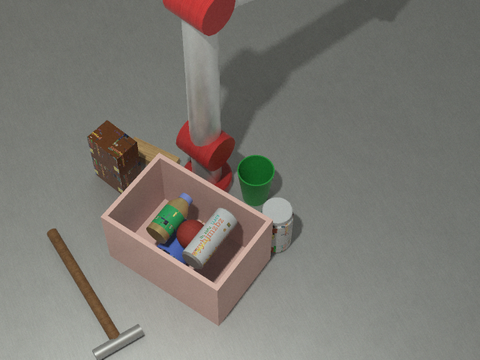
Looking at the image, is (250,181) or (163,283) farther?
(250,181)

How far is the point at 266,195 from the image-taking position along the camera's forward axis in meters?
2.032

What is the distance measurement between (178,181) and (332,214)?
0.370 meters

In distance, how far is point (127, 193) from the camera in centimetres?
187.3

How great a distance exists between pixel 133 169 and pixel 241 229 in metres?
0.298

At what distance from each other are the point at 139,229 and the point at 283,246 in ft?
1.093

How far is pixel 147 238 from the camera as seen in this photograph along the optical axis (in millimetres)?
2005

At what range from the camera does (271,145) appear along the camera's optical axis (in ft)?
7.067

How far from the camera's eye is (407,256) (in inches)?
78.23

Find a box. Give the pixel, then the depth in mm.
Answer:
(114, 156), 1946 mm

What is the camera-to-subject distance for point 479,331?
188.7 cm

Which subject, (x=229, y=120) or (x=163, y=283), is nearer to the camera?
(x=163, y=283)

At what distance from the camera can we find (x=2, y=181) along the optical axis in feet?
6.861

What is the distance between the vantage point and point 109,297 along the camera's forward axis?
6.322 feet

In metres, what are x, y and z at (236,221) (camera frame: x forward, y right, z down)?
(1.860, -0.007, 0.088)

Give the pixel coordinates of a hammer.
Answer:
(94, 303)

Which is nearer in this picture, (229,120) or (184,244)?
(184,244)

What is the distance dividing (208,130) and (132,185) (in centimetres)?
20.2

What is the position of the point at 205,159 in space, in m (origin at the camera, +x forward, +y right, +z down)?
(1.916, -0.074, -0.045)
